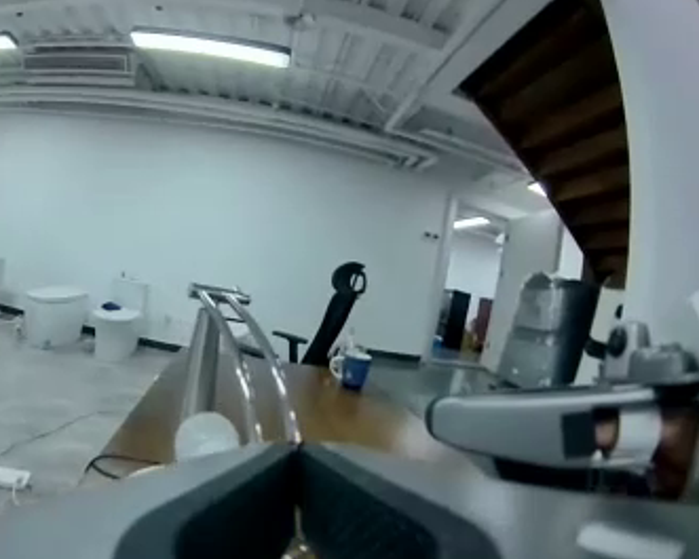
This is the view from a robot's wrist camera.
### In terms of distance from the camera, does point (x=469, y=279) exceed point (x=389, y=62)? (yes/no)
Yes

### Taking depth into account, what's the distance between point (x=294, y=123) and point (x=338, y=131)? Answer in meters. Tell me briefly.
0.42 m

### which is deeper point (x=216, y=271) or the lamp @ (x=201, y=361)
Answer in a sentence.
Point (x=216, y=271) lies farther out.

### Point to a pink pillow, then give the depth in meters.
I don't see any pink pillow in this image.

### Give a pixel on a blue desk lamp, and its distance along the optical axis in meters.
I can't see the blue desk lamp here.

